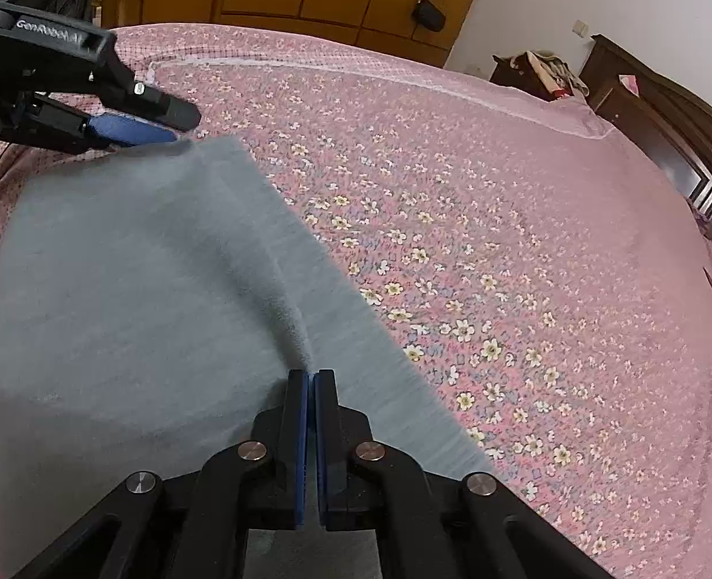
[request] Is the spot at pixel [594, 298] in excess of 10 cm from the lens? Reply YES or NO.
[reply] YES
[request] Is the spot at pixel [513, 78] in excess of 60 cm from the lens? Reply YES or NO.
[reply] YES
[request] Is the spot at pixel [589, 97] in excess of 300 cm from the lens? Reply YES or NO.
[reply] NO
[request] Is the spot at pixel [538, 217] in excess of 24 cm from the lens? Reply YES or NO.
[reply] YES
